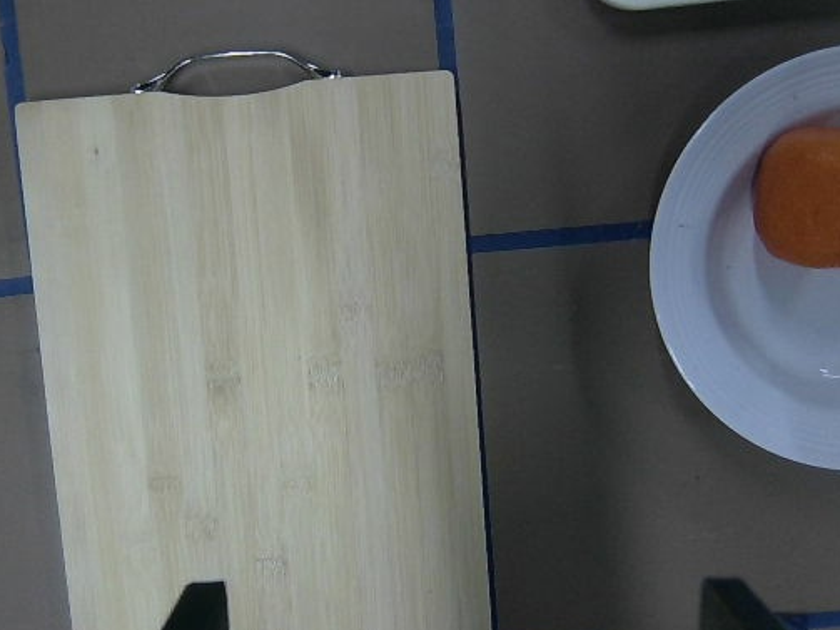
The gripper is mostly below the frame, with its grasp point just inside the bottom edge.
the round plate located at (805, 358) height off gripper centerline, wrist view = Up 0.9 cm
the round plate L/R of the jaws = Right
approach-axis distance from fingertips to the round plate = 27.1 cm
